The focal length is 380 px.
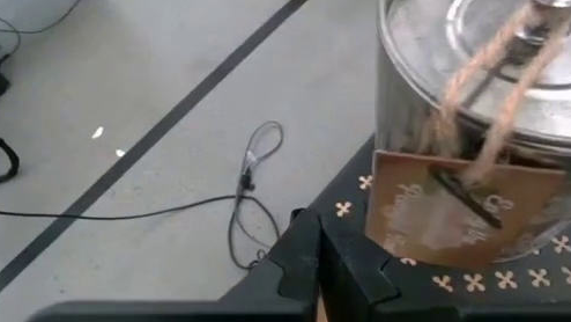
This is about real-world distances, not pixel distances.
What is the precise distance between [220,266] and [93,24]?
1.486m

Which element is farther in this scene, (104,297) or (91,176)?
(91,176)

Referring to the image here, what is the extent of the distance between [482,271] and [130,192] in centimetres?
137.8

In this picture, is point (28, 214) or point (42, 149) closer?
point (28, 214)

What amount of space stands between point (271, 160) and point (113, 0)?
136.9 cm

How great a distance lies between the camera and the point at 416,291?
62mm

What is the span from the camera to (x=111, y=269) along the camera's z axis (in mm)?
1235

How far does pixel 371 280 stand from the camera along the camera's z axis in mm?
66

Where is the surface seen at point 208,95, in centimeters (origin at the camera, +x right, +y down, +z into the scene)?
(-30.8, -26.1, 150.5)

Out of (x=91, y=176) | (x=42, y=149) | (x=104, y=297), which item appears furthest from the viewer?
(x=42, y=149)

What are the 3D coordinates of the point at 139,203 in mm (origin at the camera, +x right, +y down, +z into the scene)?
(-523, 151, 1333)

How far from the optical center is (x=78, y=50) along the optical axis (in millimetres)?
1834

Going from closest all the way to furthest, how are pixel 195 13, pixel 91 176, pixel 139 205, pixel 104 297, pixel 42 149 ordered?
pixel 104 297 < pixel 139 205 < pixel 91 176 < pixel 42 149 < pixel 195 13

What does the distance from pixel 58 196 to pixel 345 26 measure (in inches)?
51.78

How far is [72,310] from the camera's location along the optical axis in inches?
1.36

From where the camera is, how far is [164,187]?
1342 millimetres

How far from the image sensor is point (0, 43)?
6.490 ft

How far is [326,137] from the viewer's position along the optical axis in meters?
1.297

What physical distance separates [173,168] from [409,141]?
1.338m

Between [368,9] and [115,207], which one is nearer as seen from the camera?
[115,207]

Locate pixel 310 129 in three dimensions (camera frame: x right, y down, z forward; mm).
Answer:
(88, -112, 1326)

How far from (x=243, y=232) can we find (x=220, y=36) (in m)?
0.917

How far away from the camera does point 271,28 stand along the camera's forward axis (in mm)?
1614
